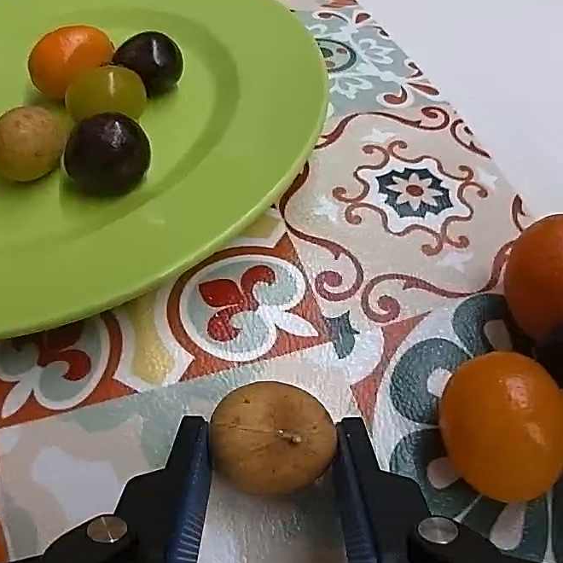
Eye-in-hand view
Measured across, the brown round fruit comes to 3 cm.
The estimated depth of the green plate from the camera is 14 cm.
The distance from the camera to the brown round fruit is 11 cm.
